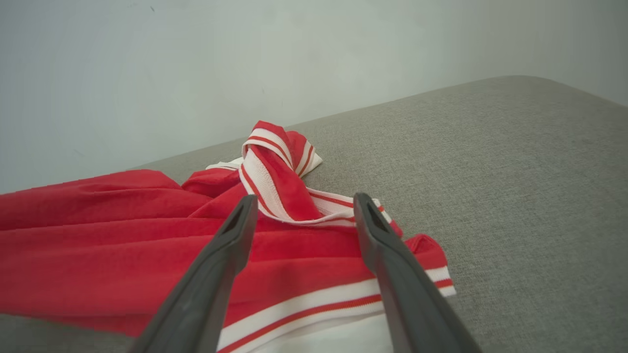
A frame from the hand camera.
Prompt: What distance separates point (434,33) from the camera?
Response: 43.9 centimeters

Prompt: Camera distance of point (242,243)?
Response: 8.4 centimeters

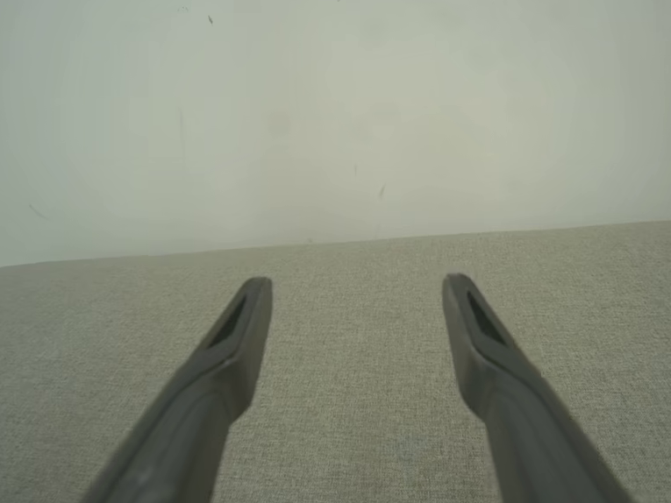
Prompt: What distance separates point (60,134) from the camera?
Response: 61.7 centimeters

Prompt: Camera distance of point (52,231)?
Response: 69.7 centimeters

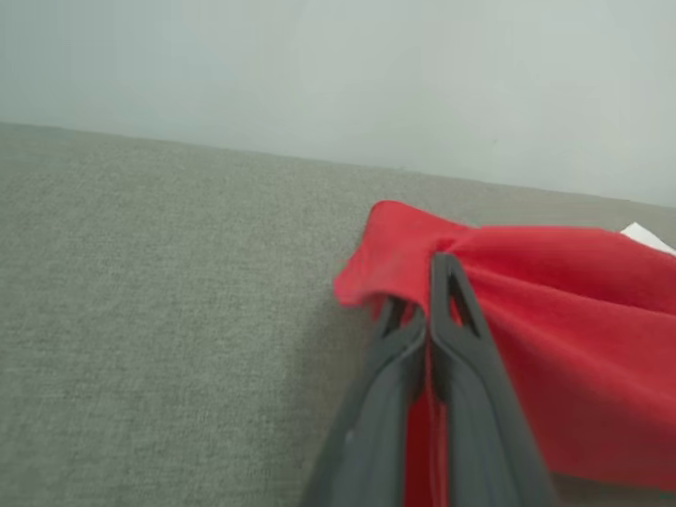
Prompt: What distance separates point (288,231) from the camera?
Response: 28.3 centimeters

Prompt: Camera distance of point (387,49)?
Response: 47.5 centimeters

